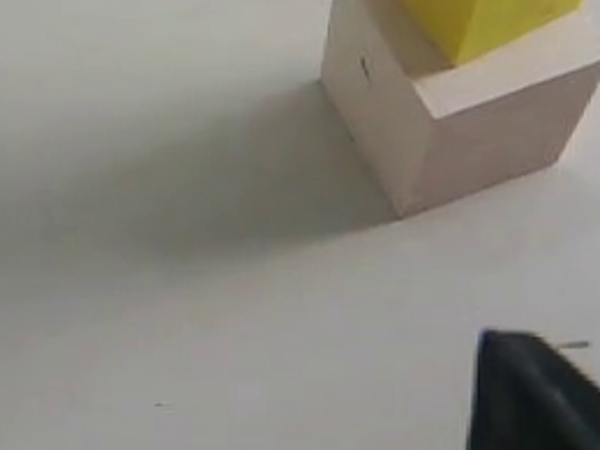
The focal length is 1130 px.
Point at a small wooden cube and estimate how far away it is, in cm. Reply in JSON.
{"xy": [441, 130], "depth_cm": 42.3}
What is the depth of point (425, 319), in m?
0.452
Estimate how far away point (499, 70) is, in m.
0.426
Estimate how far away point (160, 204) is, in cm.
47.8
